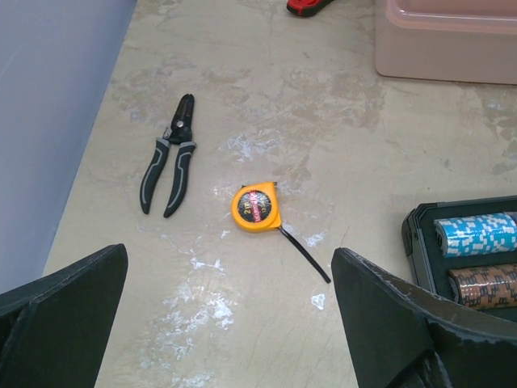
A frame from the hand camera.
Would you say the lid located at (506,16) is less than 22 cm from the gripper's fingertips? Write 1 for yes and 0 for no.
0

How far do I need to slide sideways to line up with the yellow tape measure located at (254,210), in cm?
1.8 cm right to line up with the yellow tape measure located at (254,210).

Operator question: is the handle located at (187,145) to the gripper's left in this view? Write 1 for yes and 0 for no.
1

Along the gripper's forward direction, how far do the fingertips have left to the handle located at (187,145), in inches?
That'd be 10.8 in.

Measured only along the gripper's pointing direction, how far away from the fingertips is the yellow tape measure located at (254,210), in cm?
Roughly 18.1 cm ahead of the tips.

